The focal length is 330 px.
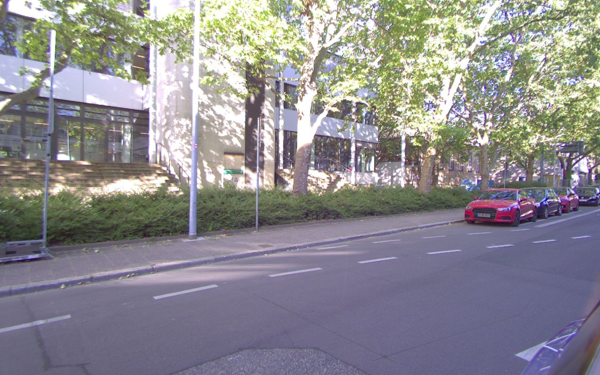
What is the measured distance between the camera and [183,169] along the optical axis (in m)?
14.1

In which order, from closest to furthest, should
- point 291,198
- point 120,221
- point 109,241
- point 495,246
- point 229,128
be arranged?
point 109,241, point 120,221, point 495,246, point 291,198, point 229,128

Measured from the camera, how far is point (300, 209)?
36.2 ft

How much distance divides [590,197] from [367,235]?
2550cm

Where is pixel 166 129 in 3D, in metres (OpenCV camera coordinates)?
(-6.87, -2.89, 16.69)

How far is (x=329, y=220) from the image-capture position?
38.6 feet

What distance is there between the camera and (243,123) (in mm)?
18582

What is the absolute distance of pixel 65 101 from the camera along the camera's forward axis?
17104 millimetres

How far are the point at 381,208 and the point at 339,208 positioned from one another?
8.78 feet

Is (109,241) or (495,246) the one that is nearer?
(109,241)

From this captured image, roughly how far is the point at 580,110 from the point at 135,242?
3662cm

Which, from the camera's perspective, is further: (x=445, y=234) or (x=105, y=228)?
(x=445, y=234)

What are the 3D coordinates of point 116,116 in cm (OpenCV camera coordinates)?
(-1282, -479, 2261)

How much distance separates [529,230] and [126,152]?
20435 mm

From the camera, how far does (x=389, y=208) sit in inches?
565

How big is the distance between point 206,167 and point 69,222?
1066 cm

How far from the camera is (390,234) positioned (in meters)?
10.3

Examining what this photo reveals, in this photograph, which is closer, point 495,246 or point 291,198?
point 495,246

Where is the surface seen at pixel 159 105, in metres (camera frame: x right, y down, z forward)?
(-7.44, -4.18, 17.13)

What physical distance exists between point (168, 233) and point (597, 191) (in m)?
31.7

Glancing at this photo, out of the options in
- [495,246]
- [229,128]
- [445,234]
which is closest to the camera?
[495,246]

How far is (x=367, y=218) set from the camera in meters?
13.1

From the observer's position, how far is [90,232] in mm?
7014
